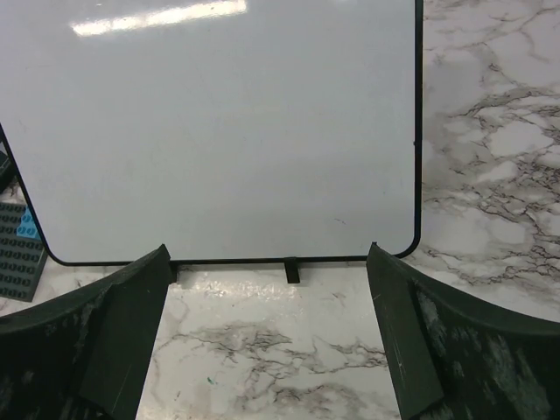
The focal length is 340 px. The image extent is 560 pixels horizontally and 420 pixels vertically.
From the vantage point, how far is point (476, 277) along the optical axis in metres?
0.33

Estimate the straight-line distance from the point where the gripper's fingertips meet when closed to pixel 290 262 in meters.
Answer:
0.20

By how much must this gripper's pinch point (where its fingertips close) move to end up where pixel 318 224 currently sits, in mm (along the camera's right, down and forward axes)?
(40, -8, 181)

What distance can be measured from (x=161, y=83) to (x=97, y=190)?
138 mm

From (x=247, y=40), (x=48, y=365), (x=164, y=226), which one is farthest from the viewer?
(x=164, y=226)

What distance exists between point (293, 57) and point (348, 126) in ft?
0.24

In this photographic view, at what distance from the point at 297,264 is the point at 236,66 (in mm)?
207

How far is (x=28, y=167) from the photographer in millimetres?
367

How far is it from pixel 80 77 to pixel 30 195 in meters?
0.16

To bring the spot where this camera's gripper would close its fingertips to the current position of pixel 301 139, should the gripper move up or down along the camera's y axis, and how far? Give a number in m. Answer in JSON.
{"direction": "up", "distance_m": 0.083}

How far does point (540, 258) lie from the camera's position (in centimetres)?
32.0

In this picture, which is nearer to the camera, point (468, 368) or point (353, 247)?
point (468, 368)

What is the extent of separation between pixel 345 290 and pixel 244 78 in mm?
226

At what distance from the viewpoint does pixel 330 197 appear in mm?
318

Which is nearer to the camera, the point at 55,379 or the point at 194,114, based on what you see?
the point at 55,379

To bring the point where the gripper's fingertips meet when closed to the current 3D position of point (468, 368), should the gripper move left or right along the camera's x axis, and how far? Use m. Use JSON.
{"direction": "right", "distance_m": 0.045}

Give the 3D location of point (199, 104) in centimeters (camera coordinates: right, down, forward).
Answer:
(-7.5, -9.6, 30.7)

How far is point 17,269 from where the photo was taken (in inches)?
17.85

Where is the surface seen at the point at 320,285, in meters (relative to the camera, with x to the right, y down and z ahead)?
(0.040, 0.078, 0.362)

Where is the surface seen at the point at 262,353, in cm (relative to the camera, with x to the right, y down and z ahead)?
(-2.1, 14.6, 35.5)

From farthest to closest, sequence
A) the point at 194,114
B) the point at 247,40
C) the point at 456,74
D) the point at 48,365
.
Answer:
1. the point at 456,74
2. the point at 194,114
3. the point at 247,40
4. the point at 48,365

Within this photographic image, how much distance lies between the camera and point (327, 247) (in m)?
0.34

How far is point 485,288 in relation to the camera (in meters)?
0.32

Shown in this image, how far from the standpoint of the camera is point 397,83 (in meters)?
0.27

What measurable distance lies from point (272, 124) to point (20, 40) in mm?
251

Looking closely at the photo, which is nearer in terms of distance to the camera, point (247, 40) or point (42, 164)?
point (247, 40)

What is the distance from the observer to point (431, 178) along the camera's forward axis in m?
0.37
